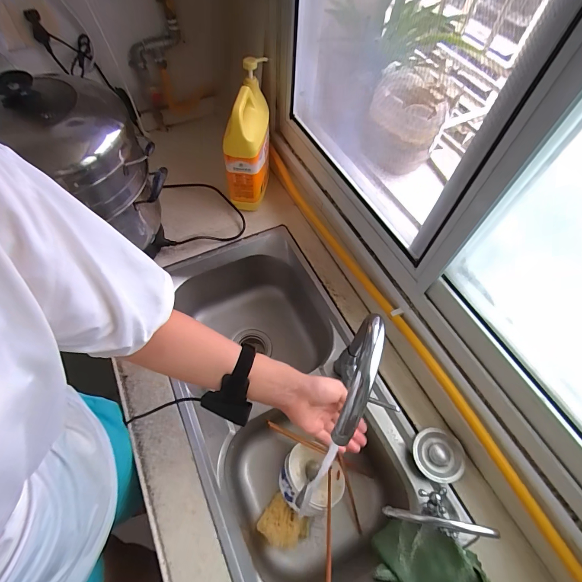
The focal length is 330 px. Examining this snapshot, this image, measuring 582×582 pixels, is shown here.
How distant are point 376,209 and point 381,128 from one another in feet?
0.689

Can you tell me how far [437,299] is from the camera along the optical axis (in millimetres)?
586

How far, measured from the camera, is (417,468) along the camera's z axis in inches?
22.52

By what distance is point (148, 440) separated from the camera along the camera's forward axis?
1.868ft

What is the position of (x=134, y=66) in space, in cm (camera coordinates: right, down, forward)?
(-41.8, -59.5, 85.4)

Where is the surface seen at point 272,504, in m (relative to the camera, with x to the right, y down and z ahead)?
(-0.039, 0.425, 0.651)

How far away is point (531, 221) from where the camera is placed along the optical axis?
1.851 ft

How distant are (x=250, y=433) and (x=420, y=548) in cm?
35.0

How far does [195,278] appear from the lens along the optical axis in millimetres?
791

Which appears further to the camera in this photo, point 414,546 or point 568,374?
point 568,374

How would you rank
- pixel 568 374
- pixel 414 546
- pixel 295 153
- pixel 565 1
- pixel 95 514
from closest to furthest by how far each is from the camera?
pixel 565 1 → pixel 95 514 → pixel 414 546 → pixel 568 374 → pixel 295 153

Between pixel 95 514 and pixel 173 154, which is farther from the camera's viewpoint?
pixel 173 154

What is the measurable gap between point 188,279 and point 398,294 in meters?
0.481

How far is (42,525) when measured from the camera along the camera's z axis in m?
0.356

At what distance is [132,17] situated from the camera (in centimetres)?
79.3

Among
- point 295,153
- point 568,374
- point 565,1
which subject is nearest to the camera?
point 565,1

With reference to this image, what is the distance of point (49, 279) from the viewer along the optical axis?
9.53 inches

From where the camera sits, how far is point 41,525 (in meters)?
0.355

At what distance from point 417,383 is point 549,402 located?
210mm

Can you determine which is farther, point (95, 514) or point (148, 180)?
point (148, 180)

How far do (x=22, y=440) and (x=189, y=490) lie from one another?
13.73 inches

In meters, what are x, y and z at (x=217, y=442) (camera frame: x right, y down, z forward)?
(-0.135, 0.275, 0.590)

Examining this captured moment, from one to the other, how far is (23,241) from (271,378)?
0.312m
